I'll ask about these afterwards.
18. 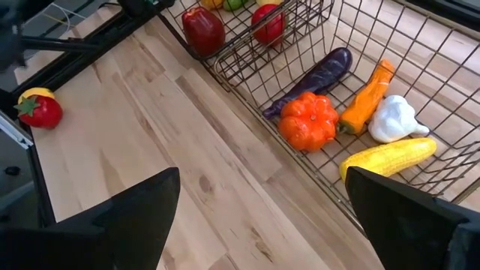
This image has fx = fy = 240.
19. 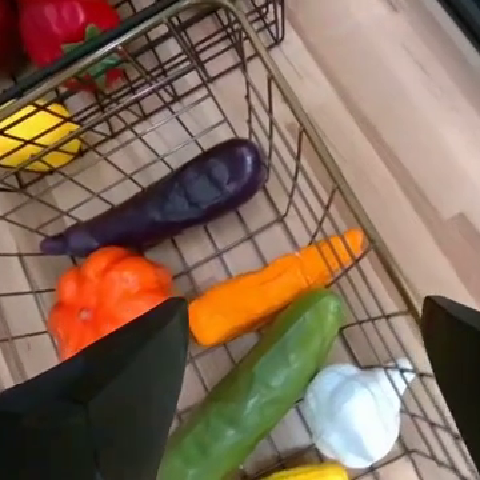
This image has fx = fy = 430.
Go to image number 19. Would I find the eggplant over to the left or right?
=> left
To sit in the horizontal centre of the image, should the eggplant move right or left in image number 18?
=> left
